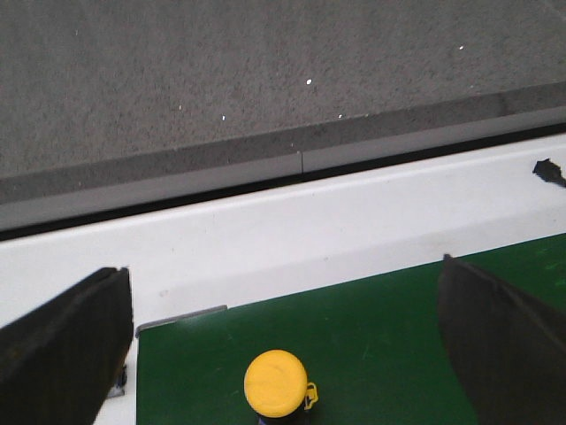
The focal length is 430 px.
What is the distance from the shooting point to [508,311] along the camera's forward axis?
0.075m

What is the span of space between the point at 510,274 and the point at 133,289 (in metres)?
0.372

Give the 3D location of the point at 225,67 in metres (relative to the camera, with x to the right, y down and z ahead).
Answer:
(-0.077, -0.166, 0.576)

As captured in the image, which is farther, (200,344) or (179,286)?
(179,286)

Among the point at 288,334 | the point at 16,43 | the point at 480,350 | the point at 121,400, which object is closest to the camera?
the point at 480,350

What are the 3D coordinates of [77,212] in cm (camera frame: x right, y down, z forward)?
(-25.5, 2.4, 53.9)

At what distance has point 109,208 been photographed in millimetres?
544

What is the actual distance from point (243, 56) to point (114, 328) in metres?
0.546

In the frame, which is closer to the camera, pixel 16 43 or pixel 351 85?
pixel 351 85

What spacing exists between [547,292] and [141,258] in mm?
406

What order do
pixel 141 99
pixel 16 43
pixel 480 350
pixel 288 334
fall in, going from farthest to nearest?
pixel 16 43, pixel 141 99, pixel 288 334, pixel 480 350

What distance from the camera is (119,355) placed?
0.090 meters

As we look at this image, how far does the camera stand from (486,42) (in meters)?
0.561

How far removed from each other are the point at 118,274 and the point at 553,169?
1.847ft

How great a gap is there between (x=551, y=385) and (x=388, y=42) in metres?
0.574

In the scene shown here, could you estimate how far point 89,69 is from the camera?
1.958ft

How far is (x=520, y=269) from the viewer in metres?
0.372

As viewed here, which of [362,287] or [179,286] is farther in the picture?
[179,286]

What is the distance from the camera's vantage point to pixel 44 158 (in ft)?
1.590

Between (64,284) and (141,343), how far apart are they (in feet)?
0.590

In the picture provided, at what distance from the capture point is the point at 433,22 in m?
0.605

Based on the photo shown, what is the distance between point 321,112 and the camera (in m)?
0.498

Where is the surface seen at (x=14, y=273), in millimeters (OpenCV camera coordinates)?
(-310, 92, 503)
